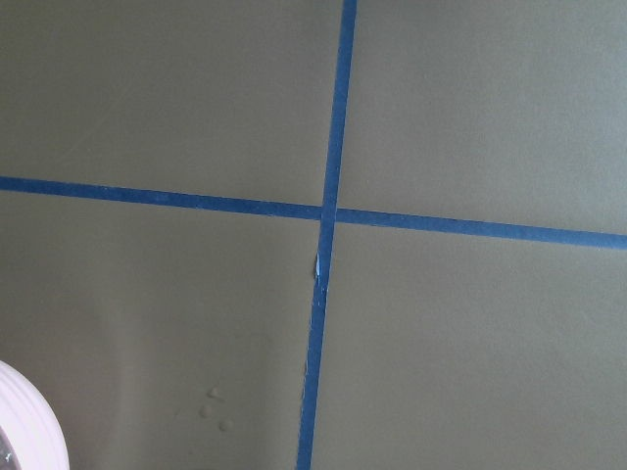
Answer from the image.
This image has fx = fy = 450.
(1) What distance is point (168, 414) from the camera at, in centimeters?
Solution: 32.1 cm.
(2) Depth of point (190, 320) from the viewer, in centimeters?
Solution: 32.3 cm.
(3) Let me check the distance from point (459, 359) to point (260, 199). Answer in centimeters.
Solution: 18.2 cm.
(4) How far off is point (98, 114) from point (190, 320), in centimeters?
Solution: 16.5 cm.
